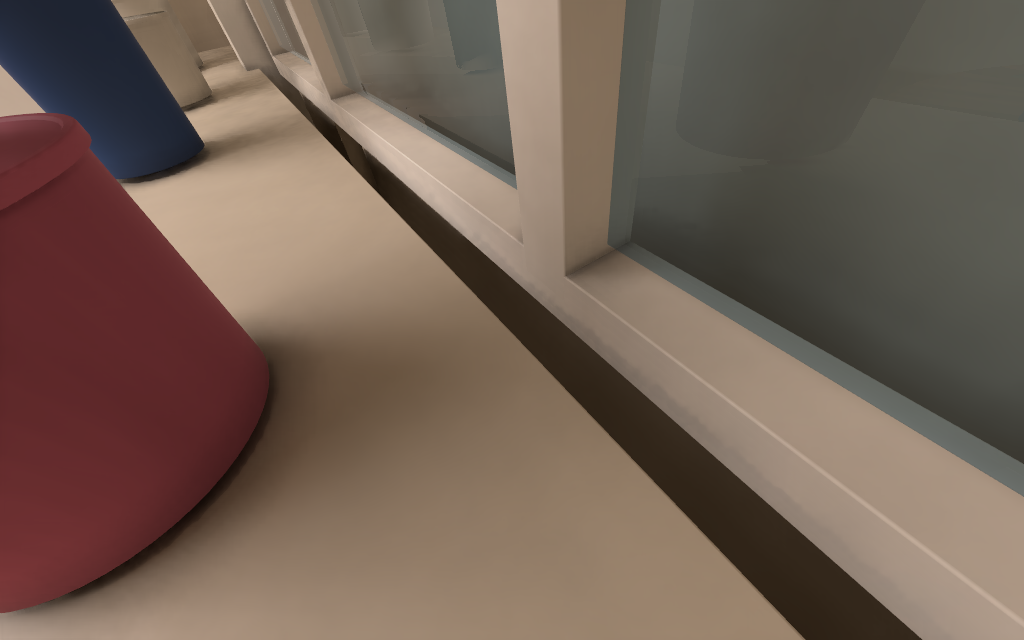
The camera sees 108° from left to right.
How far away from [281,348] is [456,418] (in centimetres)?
18.3

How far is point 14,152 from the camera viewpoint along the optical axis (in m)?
0.17

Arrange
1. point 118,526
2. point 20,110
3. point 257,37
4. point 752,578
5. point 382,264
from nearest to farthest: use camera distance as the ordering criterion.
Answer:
point 118,526 < point 382,264 < point 752,578 < point 257,37 < point 20,110

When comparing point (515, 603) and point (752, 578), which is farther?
point (752, 578)

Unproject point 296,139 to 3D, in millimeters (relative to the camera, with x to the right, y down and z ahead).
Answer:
(-415, -348, 725)

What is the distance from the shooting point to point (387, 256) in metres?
0.41

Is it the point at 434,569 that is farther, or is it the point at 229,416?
the point at 229,416

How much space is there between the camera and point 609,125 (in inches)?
9.64

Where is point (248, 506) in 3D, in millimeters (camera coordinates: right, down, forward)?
(-166, 117, 237)

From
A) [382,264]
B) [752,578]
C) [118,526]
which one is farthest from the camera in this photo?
[752,578]

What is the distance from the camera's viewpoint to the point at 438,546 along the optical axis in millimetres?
209

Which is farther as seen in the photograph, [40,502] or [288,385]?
[288,385]

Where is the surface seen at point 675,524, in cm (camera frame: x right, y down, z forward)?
(8.8, 11.0, 20.3)

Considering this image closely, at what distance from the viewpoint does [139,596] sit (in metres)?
0.21

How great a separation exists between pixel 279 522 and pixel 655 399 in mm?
261

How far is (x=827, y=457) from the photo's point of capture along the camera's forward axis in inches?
7.44

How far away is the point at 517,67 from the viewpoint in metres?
0.23

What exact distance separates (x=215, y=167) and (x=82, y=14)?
227 mm

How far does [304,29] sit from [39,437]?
0.82 m

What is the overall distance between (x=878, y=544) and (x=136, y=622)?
377mm

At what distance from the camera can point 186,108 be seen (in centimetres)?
101.3

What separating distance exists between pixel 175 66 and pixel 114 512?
123.6cm

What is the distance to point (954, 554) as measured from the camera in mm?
157
